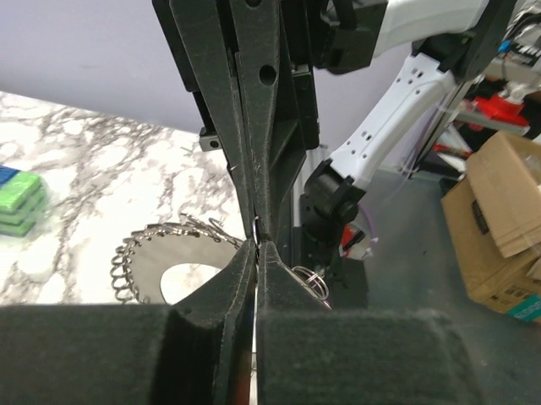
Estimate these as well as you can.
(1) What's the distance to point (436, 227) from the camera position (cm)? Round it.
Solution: 71 centimetres
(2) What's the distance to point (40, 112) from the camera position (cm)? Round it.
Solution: 68 centimetres
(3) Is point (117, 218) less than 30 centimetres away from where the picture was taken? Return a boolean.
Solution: false
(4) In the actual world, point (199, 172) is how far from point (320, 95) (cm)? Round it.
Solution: 32 centimetres
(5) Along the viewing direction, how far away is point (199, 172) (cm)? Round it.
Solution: 67 centimetres
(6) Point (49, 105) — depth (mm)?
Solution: 710 millimetres
